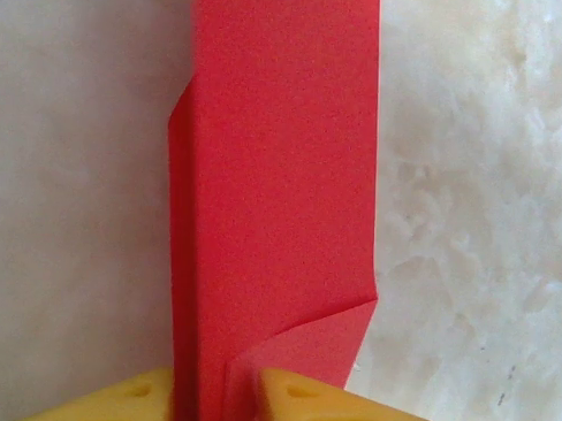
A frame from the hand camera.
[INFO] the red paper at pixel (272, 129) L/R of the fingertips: right
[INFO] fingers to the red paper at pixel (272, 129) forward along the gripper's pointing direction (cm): 5
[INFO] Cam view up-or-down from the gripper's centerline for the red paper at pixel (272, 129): up
